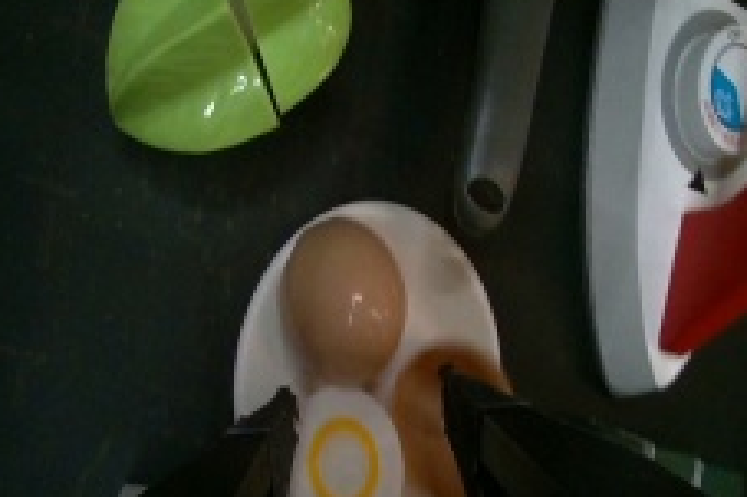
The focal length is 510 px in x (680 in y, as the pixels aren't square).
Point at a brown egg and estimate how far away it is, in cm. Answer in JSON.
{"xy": [350, 291], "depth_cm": 15.9}
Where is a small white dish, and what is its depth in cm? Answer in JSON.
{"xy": [274, 363], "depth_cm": 18.1}
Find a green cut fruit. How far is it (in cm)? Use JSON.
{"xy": [235, 27], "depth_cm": 14.0}
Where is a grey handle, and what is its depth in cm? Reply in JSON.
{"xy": [515, 67], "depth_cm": 16.3}
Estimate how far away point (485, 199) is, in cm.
16.5
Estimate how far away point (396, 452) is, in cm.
16.7
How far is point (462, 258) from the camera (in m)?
0.194
